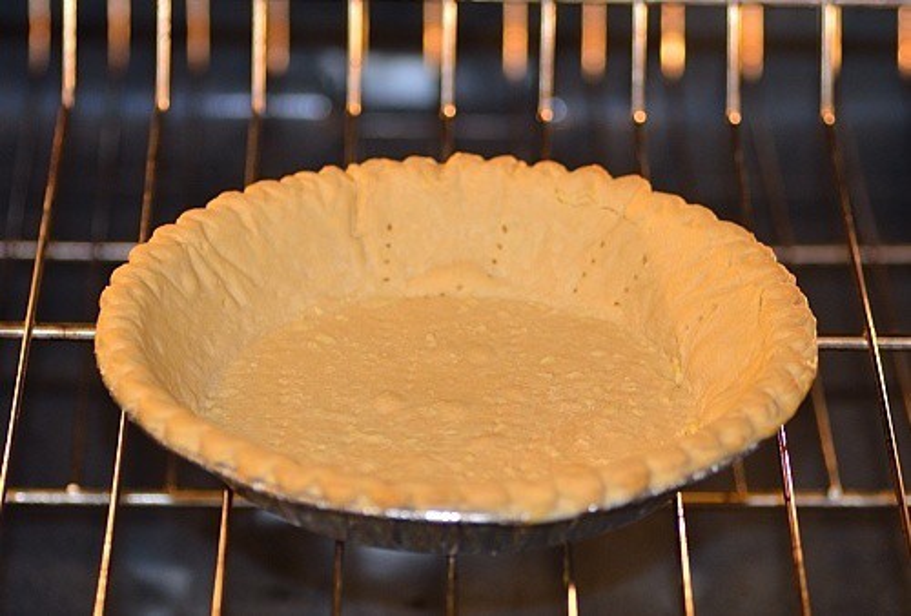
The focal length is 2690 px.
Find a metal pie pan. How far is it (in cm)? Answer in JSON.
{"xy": [461, 529], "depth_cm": 78.6}
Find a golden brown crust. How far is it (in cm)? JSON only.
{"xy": [532, 254], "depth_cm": 96.0}
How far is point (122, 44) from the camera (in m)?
1.22
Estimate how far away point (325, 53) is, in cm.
124.7
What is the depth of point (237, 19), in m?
1.25
